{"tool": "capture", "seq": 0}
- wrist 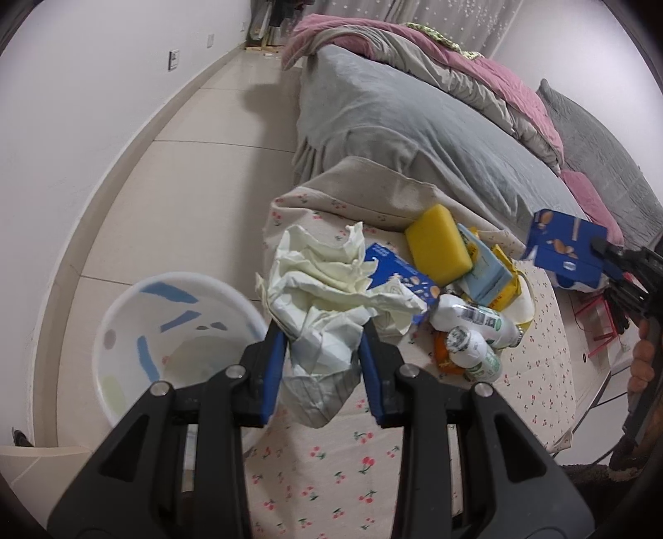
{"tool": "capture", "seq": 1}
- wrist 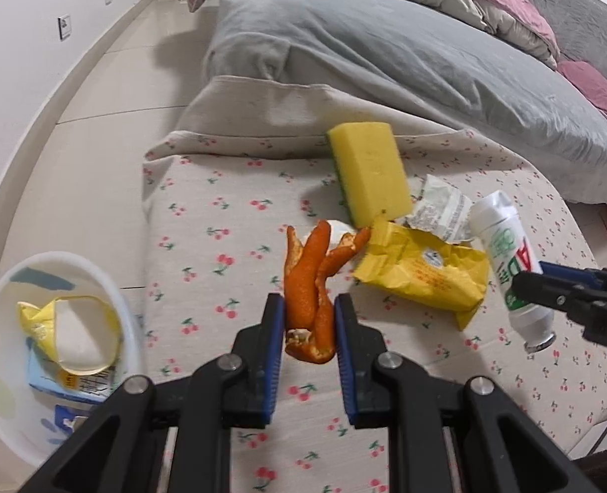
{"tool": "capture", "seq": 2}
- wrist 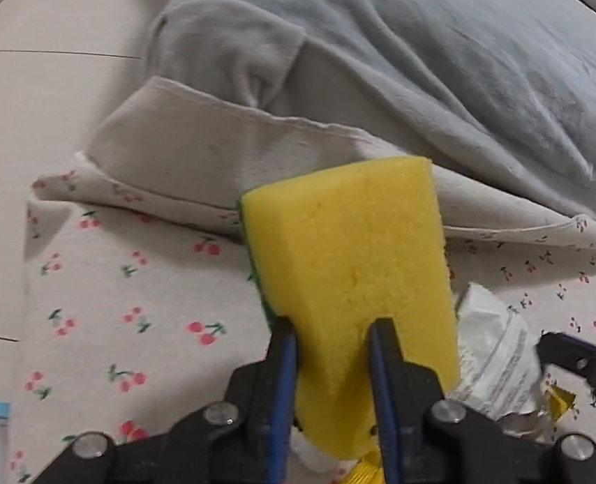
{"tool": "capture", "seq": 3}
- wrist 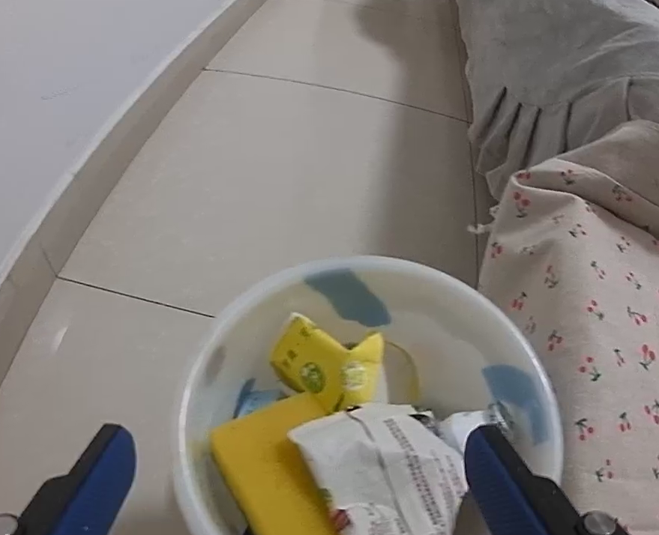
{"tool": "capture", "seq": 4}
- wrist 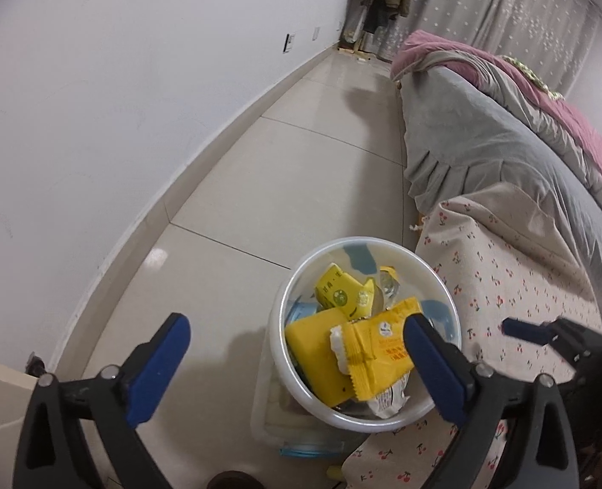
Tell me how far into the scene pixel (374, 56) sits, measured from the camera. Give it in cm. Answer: 205.7 centimetres
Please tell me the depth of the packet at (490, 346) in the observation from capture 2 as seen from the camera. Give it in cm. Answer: 21.5 centimetres
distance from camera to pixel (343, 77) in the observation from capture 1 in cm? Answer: 24.6 centimetres
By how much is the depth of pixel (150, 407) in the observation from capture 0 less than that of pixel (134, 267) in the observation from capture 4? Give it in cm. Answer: 41.8 centimetres
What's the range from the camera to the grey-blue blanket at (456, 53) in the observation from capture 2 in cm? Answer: 20.2 centimetres
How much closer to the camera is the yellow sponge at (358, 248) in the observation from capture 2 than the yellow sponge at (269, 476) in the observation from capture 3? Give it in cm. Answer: 6.9 centimetres
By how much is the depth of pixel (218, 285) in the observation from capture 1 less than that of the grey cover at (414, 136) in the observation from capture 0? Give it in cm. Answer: 4.1 centimetres
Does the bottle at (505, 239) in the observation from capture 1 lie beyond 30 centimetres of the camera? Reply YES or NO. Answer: NO
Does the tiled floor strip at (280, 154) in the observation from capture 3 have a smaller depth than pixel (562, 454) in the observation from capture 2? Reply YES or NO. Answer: NO
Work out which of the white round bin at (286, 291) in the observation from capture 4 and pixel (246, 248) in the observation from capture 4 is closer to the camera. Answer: the white round bin at (286, 291) in the observation from capture 4
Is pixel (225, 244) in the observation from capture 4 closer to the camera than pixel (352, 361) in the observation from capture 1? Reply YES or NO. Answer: NO
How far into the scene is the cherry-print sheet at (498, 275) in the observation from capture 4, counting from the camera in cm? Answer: 26.6 centimetres
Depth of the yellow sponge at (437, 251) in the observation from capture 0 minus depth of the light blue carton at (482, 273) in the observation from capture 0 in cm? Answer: 3.5 centimetres
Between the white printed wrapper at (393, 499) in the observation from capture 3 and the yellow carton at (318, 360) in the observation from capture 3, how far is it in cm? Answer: 7.9 centimetres
